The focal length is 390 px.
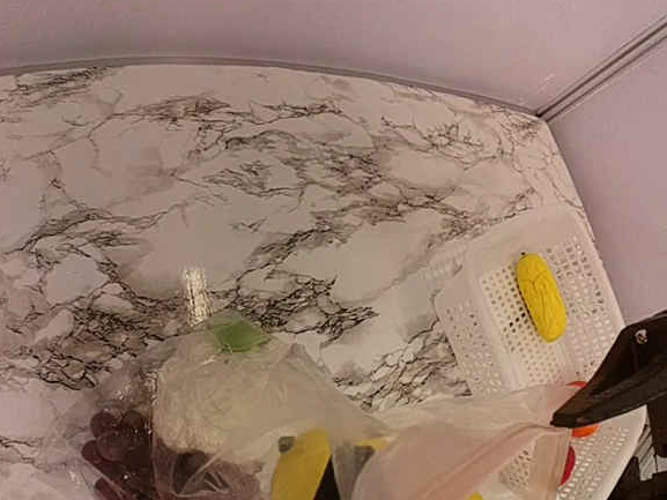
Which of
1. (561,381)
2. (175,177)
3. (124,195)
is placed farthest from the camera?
(561,381)

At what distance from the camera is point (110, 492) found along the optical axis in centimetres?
23.0

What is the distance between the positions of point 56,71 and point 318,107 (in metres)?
0.32

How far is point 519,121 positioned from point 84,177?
716mm

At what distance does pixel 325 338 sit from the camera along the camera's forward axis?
0.36 meters

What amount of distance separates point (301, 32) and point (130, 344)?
1.319 ft

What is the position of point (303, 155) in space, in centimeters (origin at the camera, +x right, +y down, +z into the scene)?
(-3.4, -10.5, 42.4)

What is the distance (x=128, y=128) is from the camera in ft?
1.14

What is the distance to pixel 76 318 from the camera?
274 millimetres

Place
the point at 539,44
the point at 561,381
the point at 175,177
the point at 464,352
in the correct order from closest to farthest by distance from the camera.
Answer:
1. the point at 175,177
2. the point at 464,352
3. the point at 561,381
4. the point at 539,44

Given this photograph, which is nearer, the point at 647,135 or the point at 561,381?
the point at 561,381

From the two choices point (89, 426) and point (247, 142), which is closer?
point (89, 426)

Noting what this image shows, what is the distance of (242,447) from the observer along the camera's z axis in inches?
10.11

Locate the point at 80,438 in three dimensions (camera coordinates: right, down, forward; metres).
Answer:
(-0.204, 0.148, 0.242)

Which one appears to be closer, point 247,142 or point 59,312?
point 59,312

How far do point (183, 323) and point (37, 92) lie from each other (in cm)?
29.9

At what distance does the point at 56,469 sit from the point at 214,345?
0.579ft

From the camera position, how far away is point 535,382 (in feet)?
1.49

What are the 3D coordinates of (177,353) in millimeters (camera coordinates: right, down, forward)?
(-129, 85, 297)

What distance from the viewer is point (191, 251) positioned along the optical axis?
33.7 centimetres

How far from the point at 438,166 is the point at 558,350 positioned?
31.8 cm

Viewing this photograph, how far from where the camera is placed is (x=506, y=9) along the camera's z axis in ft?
1.48

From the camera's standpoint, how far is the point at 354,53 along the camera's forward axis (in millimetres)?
498
